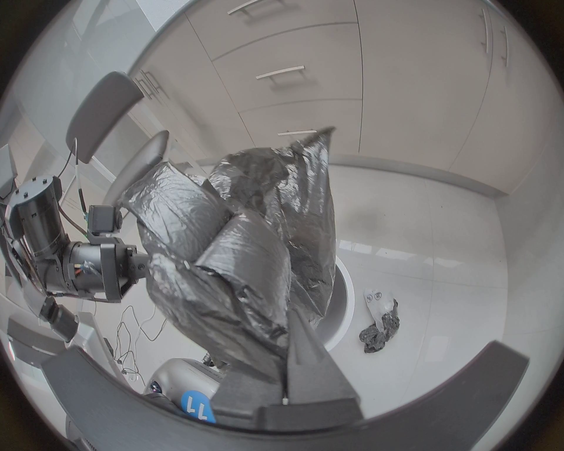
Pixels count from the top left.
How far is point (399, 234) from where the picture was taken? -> It's 45.9cm away.
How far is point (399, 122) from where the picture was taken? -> It's 33.4cm away.
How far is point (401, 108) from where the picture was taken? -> It's 29.3cm away.
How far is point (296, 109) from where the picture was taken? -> It's 43.6cm away.
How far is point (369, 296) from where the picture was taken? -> It's 38.2cm away.
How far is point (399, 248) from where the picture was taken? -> It's 44.0cm away.
